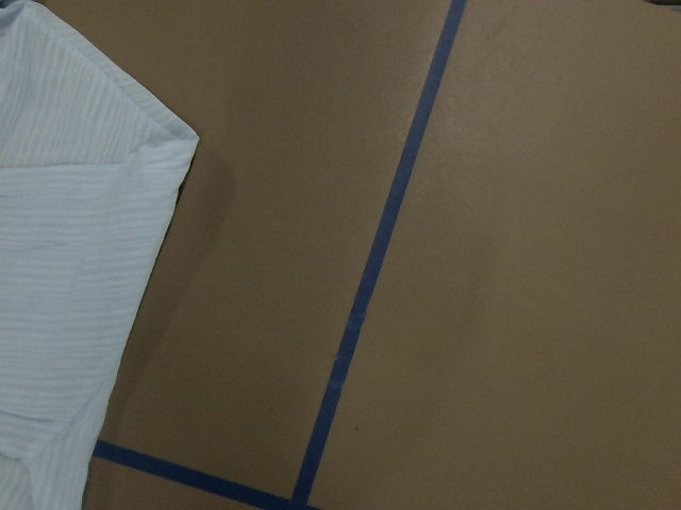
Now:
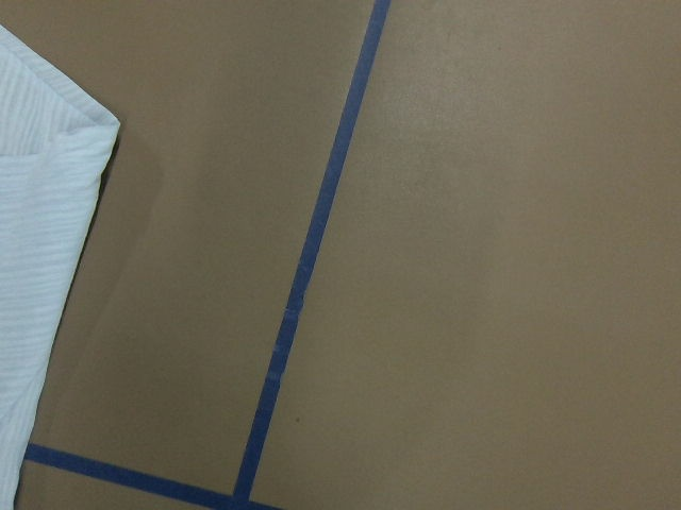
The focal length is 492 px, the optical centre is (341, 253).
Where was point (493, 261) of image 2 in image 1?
[548, 283]
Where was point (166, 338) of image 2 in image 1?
[233, 344]
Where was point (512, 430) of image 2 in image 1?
[564, 449]
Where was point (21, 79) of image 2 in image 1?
[105, 92]
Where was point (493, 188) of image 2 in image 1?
[550, 213]
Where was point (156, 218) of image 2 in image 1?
[228, 228]
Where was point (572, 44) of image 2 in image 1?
[629, 77]
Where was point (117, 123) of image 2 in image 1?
[196, 138]
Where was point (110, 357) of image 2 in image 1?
[179, 360]
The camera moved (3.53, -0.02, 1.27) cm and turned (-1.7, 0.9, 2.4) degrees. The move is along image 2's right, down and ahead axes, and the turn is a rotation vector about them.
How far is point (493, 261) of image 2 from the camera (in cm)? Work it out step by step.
Match in image 1: (548, 283)
Lens distortion: small
With the camera's turn undone = (548, 283) rotated by (1.7, -0.9, -2.4) degrees = (540, 260)
Disparity in x = 540 - 493 = 47 px
Pixels from centre = 540 - 341 = 199 px
Depth = (focal length * move right - pixels from centre * move ahead) / disparity = (492 * 3.53 - 199 * 1.27) / 47 = (1736.76 - 252.73) / 47 = 1484.03 / 47 = 31.6 cm
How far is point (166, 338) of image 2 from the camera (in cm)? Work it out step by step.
Match in image 1: (233, 344)
Lens distortion: small
With the camera's turn undone = (233, 344) rotated by (1.7, -0.9, -2.4) degrees = (229, 334)
Disparity in x = 229 - 166 = 63 px
Pixels from centre = 229 - 341 = -112 px
Depth = (focal length * move right - pixels from centre * move ahead) / disparity = (492 * 3.53 - (-112) * 1.27) / 63 = (1736.76 - (-142.24)) / 63 = 1879 / 63 = 29.8 cm
